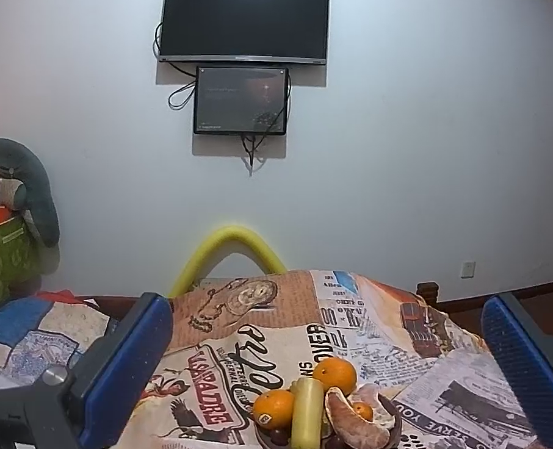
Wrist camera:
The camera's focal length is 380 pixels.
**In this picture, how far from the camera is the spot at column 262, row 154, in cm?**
That's 163.9 centimetres.

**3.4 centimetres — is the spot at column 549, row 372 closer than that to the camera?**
No

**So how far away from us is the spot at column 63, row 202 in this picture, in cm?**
It's roughly 159.7 centimetres from the lens.

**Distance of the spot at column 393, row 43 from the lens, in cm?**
Its depth is about 156.4 centimetres.

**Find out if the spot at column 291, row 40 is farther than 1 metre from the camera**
Yes

